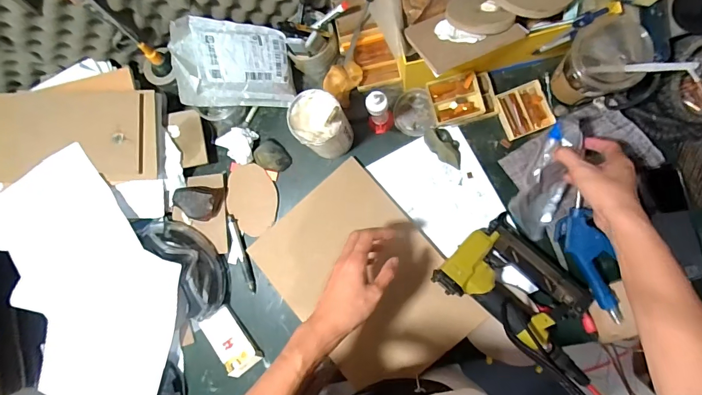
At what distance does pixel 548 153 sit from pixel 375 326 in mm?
357

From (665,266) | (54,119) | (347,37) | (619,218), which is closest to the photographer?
(665,266)

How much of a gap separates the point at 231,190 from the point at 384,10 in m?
0.381

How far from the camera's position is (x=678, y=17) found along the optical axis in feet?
1.612

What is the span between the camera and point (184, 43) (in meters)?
0.559

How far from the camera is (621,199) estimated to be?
0.400 meters

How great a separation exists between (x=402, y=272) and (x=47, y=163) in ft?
1.937

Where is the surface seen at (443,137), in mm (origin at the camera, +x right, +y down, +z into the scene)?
(147, -95, 596)

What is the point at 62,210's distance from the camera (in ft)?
2.088

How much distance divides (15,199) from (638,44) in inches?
37.62

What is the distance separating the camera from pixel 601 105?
55.4cm

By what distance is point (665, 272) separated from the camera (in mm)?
353

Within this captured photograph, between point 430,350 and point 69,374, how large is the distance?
641 millimetres

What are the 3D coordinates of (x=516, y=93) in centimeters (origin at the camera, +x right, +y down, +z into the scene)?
(26.0, -16.4, 59.6)

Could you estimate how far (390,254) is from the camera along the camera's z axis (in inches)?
23.50

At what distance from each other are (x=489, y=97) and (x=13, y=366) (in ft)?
4.536

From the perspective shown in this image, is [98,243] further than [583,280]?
Yes

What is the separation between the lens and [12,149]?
2.156 feet

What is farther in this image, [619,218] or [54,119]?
[54,119]

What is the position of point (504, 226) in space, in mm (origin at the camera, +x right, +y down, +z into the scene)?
(234, 45, 575)

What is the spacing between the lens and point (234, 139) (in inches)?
25.78

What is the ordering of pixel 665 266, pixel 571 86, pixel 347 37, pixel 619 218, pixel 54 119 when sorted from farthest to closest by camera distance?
1. pixel 54 119
2. pixel 347 37
3. pixel 571 86
4. pixel 619 218
5. pixel 665 266

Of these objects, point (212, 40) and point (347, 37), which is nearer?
point (212, 40)
